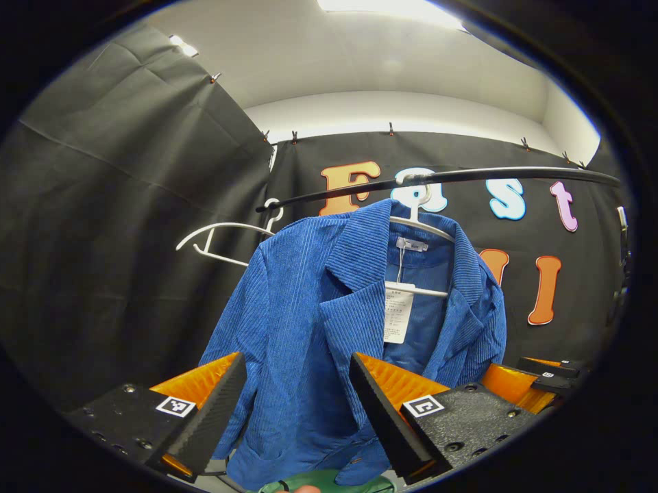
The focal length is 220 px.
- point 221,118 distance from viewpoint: 27.7 in
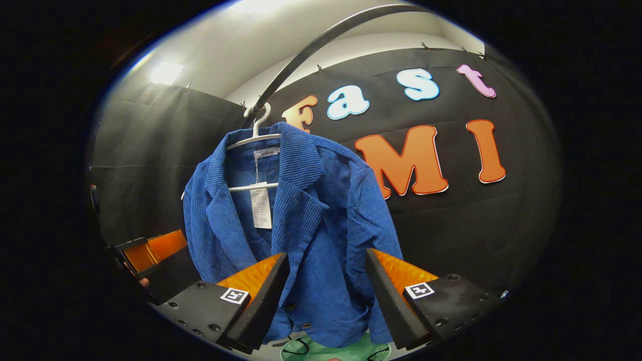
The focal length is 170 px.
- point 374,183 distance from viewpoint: 9.0 in
